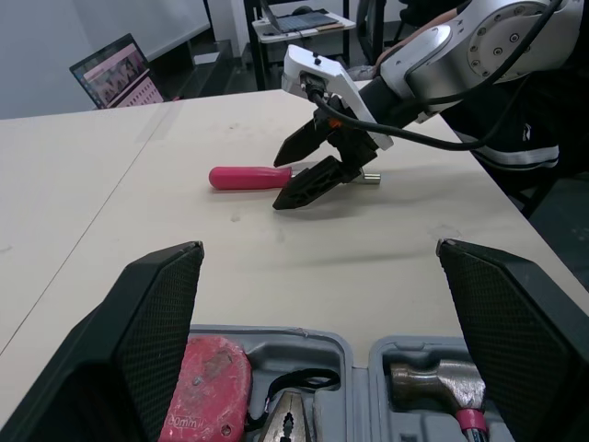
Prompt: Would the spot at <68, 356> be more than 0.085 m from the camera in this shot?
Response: No.

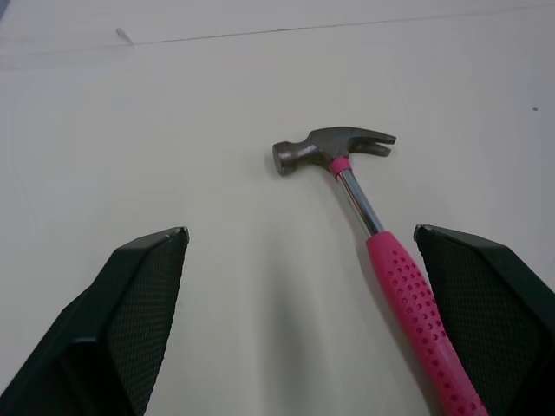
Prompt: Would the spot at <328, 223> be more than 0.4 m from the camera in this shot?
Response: No.

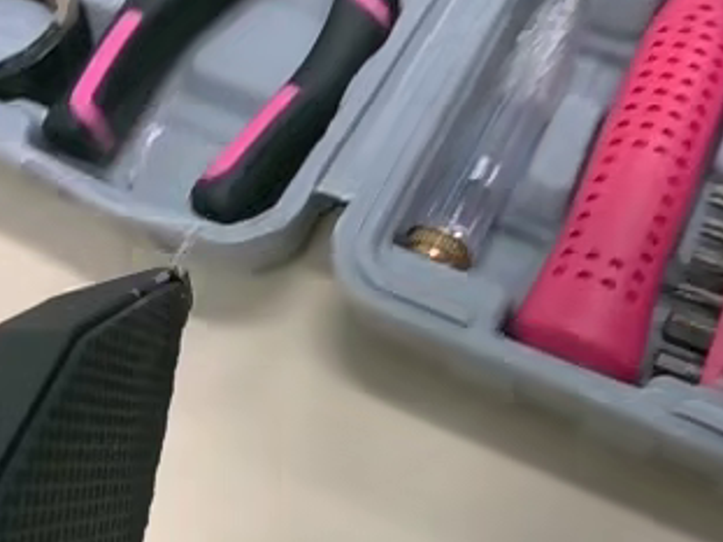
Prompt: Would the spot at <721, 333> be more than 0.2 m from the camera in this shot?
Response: No.

